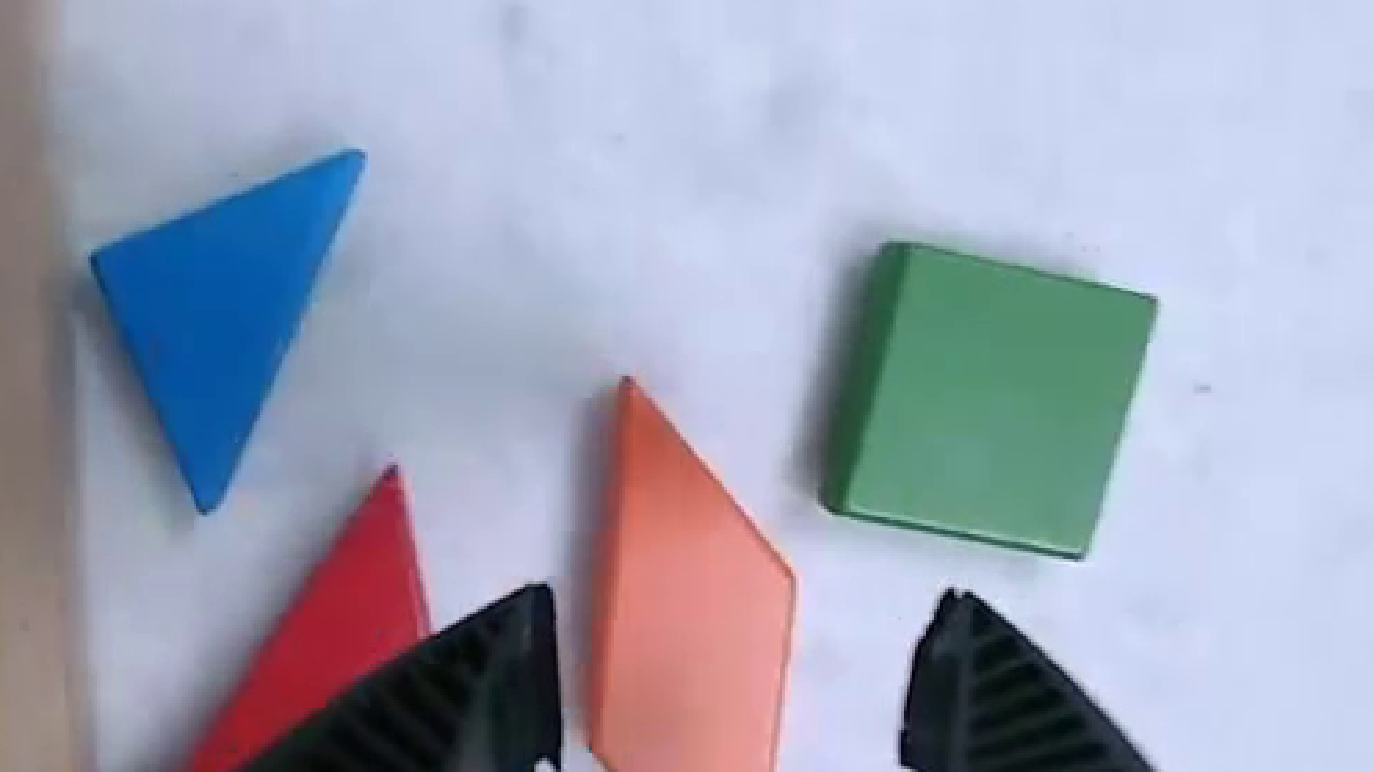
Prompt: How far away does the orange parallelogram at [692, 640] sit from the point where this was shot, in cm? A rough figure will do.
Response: Somewhere near 16 centimeters.

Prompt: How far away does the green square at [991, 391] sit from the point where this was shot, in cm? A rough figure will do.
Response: Somewhere near 15 centimeters.

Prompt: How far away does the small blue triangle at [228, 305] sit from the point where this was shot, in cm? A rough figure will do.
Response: Somewhere near 15 centimeters.

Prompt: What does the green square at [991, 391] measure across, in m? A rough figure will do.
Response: Probably around 0.04 meters.

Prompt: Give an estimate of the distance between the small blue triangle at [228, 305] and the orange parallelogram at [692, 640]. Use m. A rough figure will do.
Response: It comes to 0.07 meters.

